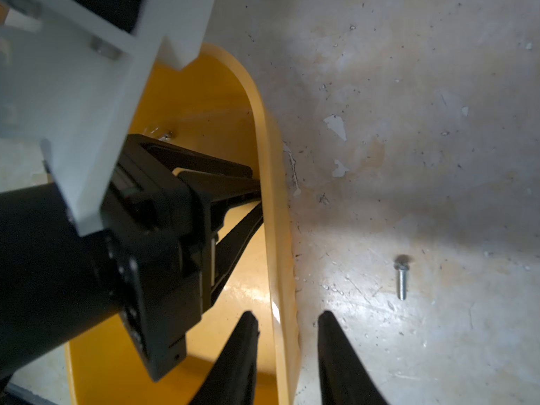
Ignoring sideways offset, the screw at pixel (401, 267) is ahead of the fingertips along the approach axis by 54 mm.
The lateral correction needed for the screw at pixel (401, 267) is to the right.
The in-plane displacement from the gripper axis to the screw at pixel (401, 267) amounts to 82 mm to the right and 20 mm down.
